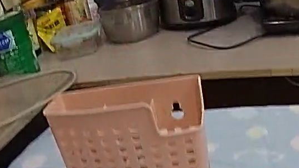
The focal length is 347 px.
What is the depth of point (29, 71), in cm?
89.9
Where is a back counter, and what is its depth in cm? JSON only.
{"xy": [268, 57], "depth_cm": 72.8}
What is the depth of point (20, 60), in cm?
87.2
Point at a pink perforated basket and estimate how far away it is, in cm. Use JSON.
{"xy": [133, 155], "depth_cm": 40.2}
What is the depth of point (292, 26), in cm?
81.0
